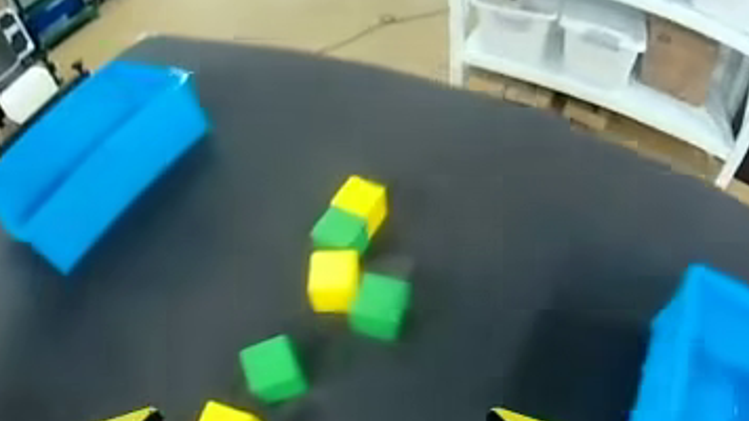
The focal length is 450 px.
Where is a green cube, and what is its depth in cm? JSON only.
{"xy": [270, 371], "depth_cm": 25.7}
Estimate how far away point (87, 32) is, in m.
2.850
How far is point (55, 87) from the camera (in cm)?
188.1
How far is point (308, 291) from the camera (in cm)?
31.9
